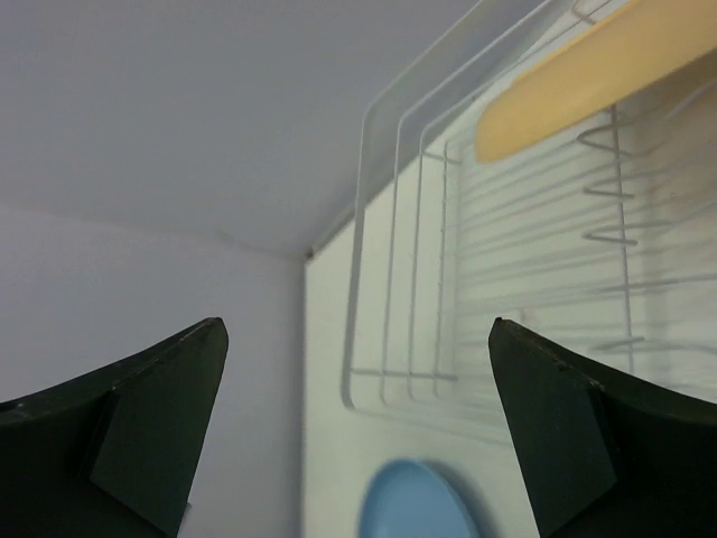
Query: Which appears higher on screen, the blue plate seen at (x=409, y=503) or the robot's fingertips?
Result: In the image, the robot's fingertips appear higher than the blue plate seen at (x=409, y=503).
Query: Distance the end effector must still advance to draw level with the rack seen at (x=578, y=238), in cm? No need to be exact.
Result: Looks like 16 cm.
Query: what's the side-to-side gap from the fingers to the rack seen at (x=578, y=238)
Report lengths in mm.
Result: About 172 mm to the right.
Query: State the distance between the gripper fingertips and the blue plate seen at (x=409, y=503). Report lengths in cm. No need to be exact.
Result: About 35 cm.
